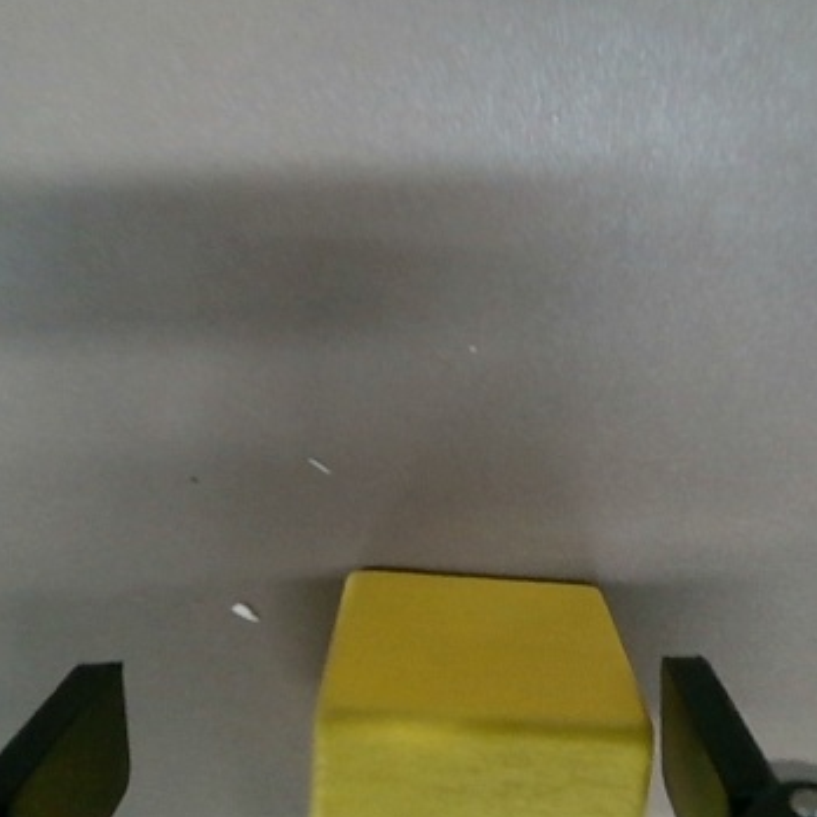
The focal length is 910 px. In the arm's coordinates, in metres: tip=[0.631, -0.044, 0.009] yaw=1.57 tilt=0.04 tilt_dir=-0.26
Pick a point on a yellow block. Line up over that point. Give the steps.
Yellow block: at (484, 743)
Where the gripper would land: (394, 677)
Gap right in the picture ≈ 0.015 m
Gap up in the picture ≈ 0.007 m, after correcting for the viewing angle (in raw pixels, the point is below the landing spot)
Picture right, in the arm's axes = (cos(yaw), sin(yaw)) = (cos(1.57), sin(1.57)) = (0.001, 1.000)
Picture up, in the arm's axes = (-sin(yaw), cos(yaw)) = (-1.000, 0.001)
Move = gap right * picture right + gap up * picture up = 0.015 * (0.001, 1.000) + 0.007 * (-1.000, 0.001) = (-0.007, 0.015) m
Target = tip + move = (0.631, -0.044) + (-0.007, 0.015) = (0.624, -0.029) m
Distance to move = sqrt((-0.007)^2 + 0.015^2) = 0.017 m
Lined up before moving (within 0.02 m)? 0.017 < 0.02, so yes
